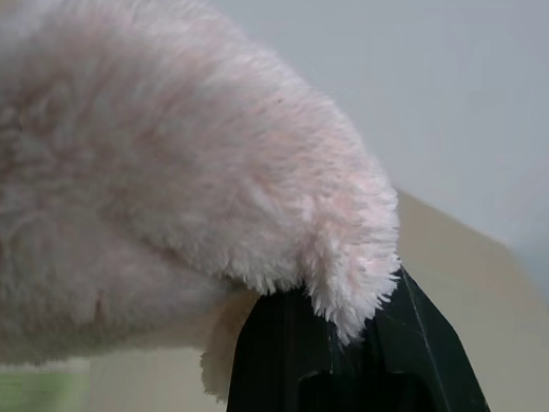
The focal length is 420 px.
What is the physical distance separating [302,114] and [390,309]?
34mm

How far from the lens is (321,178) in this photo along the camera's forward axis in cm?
6.7

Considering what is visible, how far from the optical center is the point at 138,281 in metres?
0.068

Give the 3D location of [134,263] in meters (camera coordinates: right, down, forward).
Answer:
(-0.022, 0.009, 0.067)

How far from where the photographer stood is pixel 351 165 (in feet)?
0.227

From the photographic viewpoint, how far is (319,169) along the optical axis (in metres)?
0.067

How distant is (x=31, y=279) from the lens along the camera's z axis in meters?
0.065

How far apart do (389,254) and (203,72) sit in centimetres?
4.2

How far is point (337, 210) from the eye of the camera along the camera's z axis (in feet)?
0.219

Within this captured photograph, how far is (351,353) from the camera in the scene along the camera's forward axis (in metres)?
0.065

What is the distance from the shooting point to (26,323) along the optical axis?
0.222 ft

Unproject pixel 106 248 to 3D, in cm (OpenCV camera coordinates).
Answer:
(-2.6, 0.7, 6.6)

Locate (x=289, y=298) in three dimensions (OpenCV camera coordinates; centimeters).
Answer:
(0.3, 1.5, 6.7)

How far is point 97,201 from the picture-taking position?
0.064 meters

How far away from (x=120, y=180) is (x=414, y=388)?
5.3cm

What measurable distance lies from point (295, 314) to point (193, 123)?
0.107 feet
